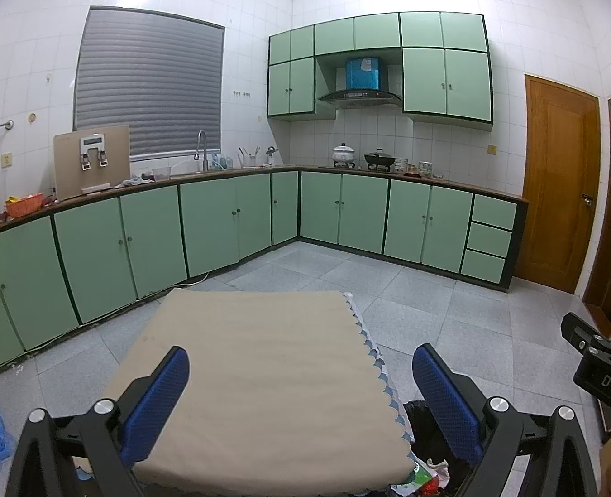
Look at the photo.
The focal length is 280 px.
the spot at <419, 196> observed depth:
207 centimeters
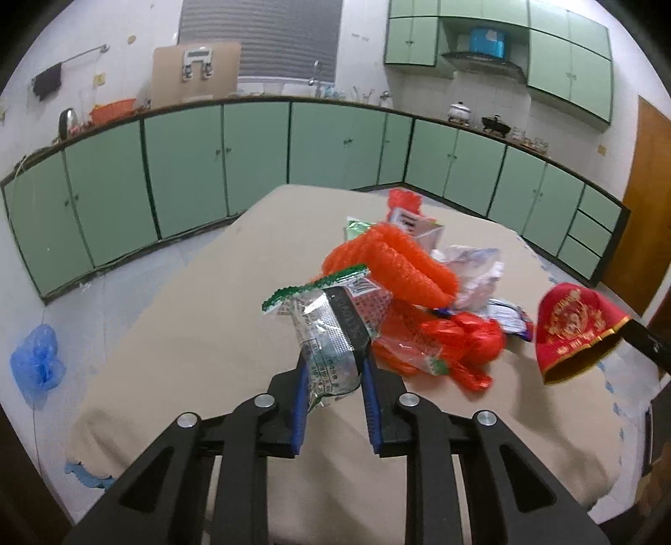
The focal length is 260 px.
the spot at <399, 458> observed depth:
14 centimeters
